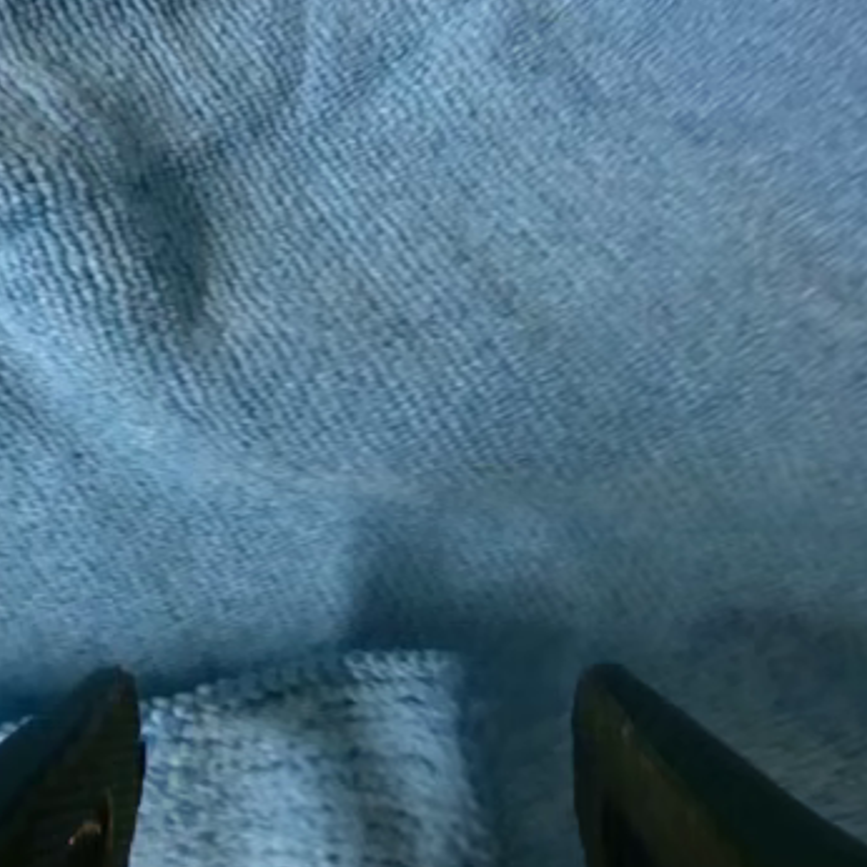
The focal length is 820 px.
Is the cloth located at x=462, y=334 within 20 mm of the gripper's line of approach? Return a boolean.
False

remaining TCP advance to the cloth located at x=462, y=334, in millimeters?
50 mm

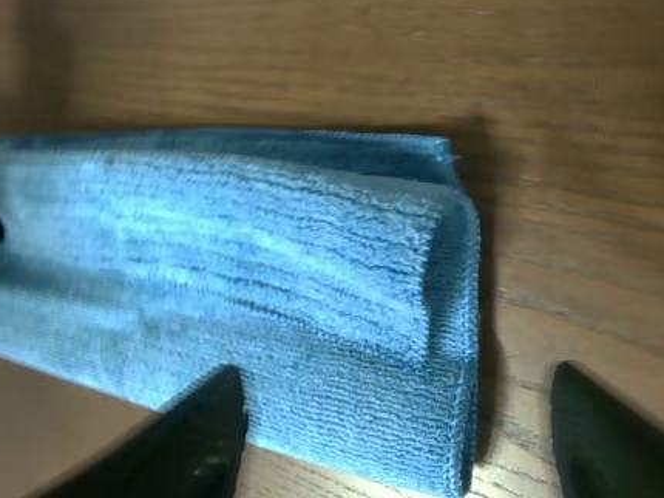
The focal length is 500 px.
Is the cloth located at x=260, y=249 within 30 mm of the gripper's line of approach? Return a boolean.
False

remaining TCP advance to the cloth located at x=260, y=249, in millimeters?
88 mm

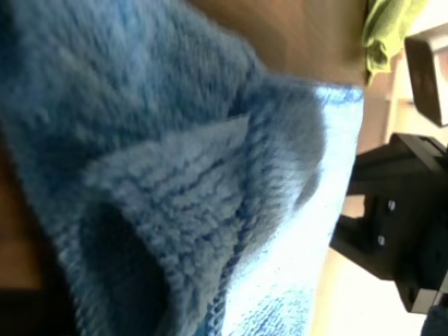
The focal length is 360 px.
remaining TCP advance to the cloth located at x=389, y=32, in millimeters?
378 mm

